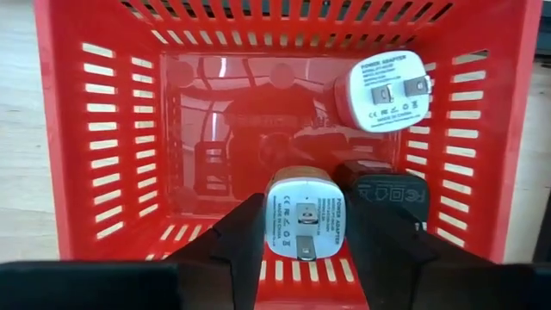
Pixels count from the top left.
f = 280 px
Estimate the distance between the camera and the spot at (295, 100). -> About 14.1 centimeters.
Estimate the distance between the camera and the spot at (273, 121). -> About 14.3 centimeters.
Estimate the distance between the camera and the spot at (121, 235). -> About 11.9 centimeters.
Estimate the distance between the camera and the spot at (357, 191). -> About 10.7 centimeters.
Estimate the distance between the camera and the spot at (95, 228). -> About 10.6 centimeters.
